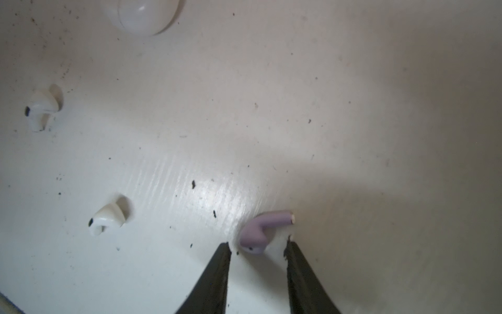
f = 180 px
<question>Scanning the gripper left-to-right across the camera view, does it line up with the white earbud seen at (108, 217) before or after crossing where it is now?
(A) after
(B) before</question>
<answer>B</answer>
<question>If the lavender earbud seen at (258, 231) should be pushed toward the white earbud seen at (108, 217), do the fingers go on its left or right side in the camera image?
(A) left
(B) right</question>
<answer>B</answer>
